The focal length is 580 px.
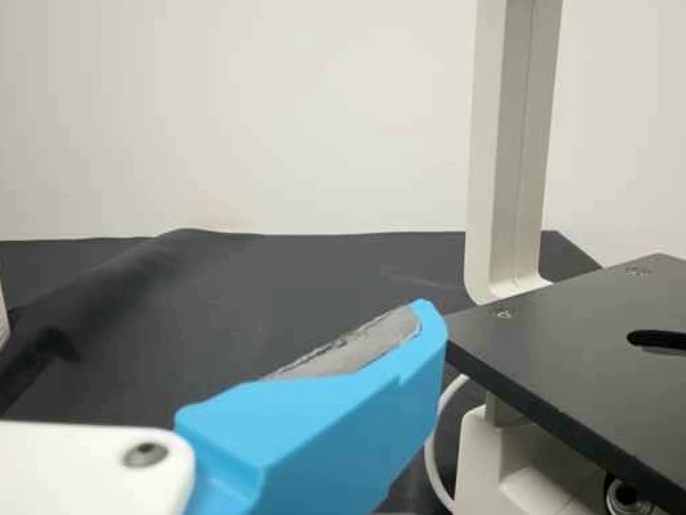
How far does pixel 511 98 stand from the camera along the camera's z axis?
30.2 cm

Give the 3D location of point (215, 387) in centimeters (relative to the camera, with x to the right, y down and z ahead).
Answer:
(-12.0, 12.2, 55.9)

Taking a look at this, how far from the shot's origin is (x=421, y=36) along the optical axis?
89.0 centimetres

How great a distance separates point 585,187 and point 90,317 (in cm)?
74.8

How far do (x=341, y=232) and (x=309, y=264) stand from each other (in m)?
0.166

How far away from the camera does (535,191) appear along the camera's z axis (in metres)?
0.331

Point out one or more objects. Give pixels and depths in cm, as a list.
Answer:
- stage (598, 351): 24.5 cm

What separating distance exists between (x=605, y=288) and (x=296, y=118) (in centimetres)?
72.4

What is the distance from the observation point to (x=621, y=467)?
18.8 cm

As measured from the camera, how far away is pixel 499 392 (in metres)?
0.234

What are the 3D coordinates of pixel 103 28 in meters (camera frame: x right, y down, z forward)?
(-0.377, -0.362, 0.930)

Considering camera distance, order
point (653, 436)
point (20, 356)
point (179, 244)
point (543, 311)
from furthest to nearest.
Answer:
point (179, 244), point (20, 356), point (543, 311), point (653, 436)

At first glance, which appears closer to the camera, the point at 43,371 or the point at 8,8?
the point at 43,371

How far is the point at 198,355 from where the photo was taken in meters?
0.617

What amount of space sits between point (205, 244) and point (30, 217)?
1.153ft

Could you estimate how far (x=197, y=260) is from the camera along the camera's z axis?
89.0cm

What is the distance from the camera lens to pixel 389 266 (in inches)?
33.22

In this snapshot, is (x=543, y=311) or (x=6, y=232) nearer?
(x=543, y=311)
